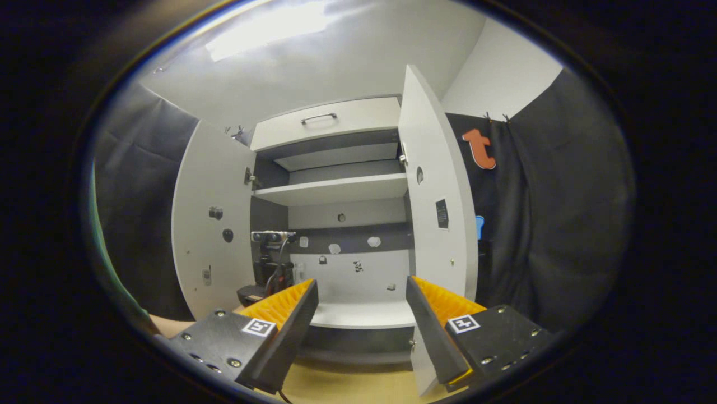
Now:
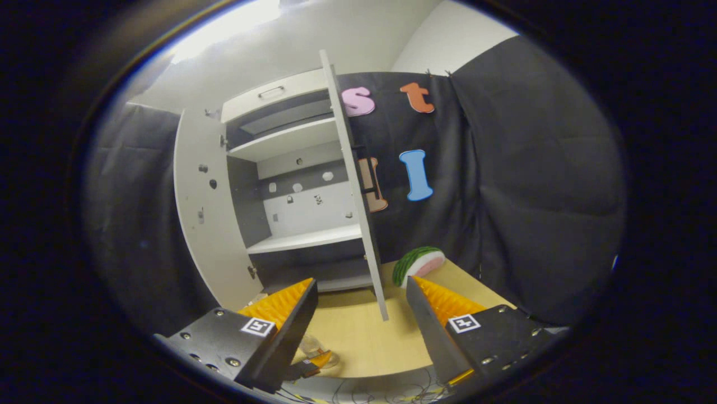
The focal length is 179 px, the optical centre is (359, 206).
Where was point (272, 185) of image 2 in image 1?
[303, 239]
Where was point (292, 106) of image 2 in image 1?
[345, 145]
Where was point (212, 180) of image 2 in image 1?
[226, 231]
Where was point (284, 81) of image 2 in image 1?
[339, 107]
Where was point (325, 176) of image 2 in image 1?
[370, 241]
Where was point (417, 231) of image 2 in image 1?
hidden
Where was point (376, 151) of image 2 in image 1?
hidden
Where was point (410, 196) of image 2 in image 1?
hidden
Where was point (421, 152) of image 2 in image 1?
[480, 219]
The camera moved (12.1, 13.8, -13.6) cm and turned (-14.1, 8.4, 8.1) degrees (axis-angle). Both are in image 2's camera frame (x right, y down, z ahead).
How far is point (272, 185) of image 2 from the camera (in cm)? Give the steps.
Same point in image 1: (303, 239)
Lens distortion: too large to triangulate
Depth by eye ≈ 82.6 cm
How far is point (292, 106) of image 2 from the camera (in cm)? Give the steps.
Same point in image 1: (345, 145)
Lens distortion: too large to triangulate
Depth by eye ≈ 60.7 cm
